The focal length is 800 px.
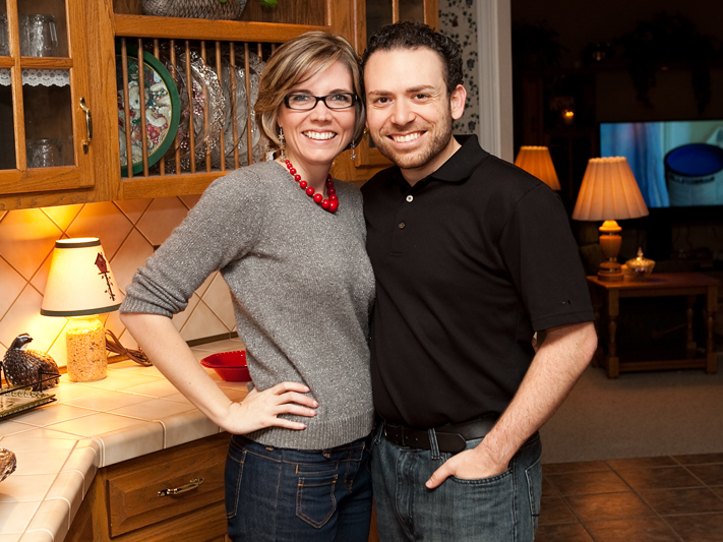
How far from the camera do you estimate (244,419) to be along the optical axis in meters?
1.56

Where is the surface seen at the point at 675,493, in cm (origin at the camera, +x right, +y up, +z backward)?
(150, -106, -381)

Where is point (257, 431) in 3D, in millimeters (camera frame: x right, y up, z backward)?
(-206, -319, -1581)

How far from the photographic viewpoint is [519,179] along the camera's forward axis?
1474 mm

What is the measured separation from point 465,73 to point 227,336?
1.39 metres

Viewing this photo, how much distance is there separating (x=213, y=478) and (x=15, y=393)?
0.56m

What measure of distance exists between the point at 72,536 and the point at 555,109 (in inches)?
301

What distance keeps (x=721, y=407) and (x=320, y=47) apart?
4.30 metres

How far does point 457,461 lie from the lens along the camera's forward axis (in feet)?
4.92

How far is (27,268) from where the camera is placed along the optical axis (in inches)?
88.2

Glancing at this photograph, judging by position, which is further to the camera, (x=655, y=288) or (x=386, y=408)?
(x=655, y=288)

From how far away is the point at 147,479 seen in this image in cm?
182

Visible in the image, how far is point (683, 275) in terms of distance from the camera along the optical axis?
5920 millimetres

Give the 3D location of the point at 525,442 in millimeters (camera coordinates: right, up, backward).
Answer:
(316, -332, -1541)

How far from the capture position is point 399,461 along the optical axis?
1.58 meters

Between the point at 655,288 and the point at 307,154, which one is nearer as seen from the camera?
the point at 307,154

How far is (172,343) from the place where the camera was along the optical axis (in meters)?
1.52

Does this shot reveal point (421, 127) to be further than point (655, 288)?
No

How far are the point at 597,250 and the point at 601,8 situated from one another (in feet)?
11.2

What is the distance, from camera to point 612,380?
5655 mm

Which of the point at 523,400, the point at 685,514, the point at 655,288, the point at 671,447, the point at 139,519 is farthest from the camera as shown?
the point at 655,288

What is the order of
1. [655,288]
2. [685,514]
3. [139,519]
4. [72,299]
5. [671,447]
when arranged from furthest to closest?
[655,288]
[671,447]
[685,514]
[72,299]
[139,519]

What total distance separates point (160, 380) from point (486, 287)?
111cm
